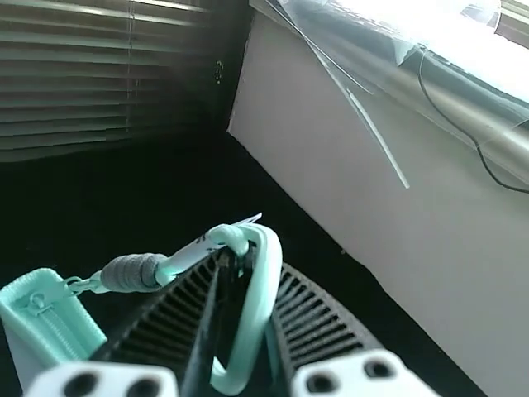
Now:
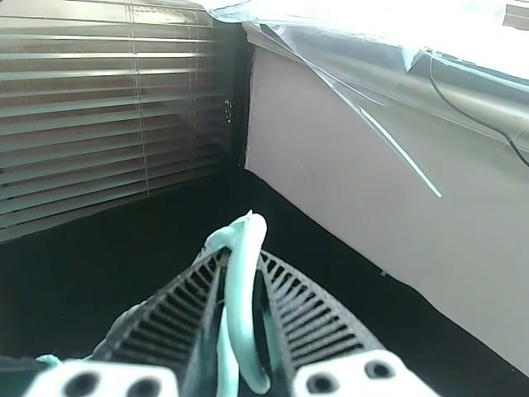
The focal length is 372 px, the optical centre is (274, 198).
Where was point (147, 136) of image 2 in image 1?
[133, 83]
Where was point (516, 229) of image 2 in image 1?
[468, 228]
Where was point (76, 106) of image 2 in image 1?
[64, 41]
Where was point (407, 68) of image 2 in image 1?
[399, 61]
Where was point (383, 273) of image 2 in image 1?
[343, 251]
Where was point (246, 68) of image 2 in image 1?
[243, 31]
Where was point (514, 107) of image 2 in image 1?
[488, 117]
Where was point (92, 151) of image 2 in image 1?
[75, 90]
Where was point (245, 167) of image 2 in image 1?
[228, 131]
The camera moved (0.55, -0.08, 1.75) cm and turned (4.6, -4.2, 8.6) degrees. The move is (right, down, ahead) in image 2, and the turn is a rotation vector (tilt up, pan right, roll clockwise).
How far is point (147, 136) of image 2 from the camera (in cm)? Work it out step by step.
Match in image 1: (133, 83)
Lens distortion: small
With the camera's turn undone = (133, 83) rotated by (-4.6, 4.2, -8.6) degrees = (153, 137)
Disparity in x = 153 - 147 = 6 px, too small to triangulate
Estimated depth ≈ 65.3 cm
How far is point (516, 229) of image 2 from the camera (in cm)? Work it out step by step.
Match in image 1: (468, 228)
Lens distortion: small
With the camera's turn undone = (468, 228) rotated by (-4.6, 4.2, -8.6) degrees = (510, 227)
Disparity in x = 510 - 516 = -6 px, too small to triangulate
Estimated depth ≈ 37.9 cm
